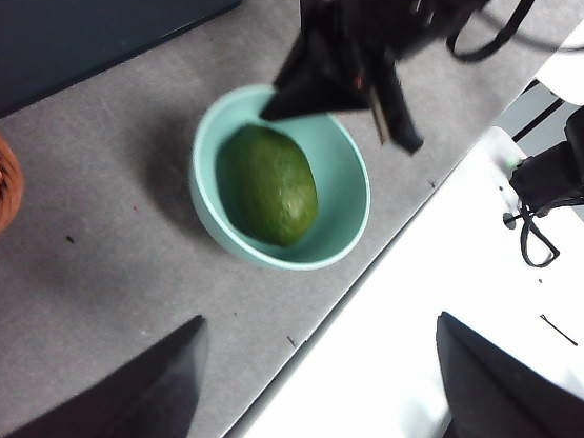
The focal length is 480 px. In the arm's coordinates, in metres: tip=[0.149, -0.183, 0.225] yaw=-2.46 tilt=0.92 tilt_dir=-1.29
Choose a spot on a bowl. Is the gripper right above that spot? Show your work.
Bowl: pixel (342, 184)
Where the gripper would land: (170, 400)
Gap right in the image ~ 0.095 m
Gap up in the image ~ 0.147 m
Image right, in the arm's axes = (cos(yaw), sin(yaw)) = (cos(-2.46), sin(-2.46)) = (-0.777, -0.630)
Image up, in the arm's axes = (-sin(yaw), cos(yaw)) = (0.630, -0.777)
Move = gap right * image right + gap up * image up = 0.095 * (-0.777, -0.630) + 0.147 * (0.630, -0.777) = (0.019, -0.174) m
New position = tip + move = (0.149, -0.183) + (0.019, -0.174) = (0.168, -0.357) m
Distance to move = sqrt(0.019**2 + (-0.174)**2) = 0.175 m
Lined up (within 0.02 m)? 0.175 >= 0.02, so no
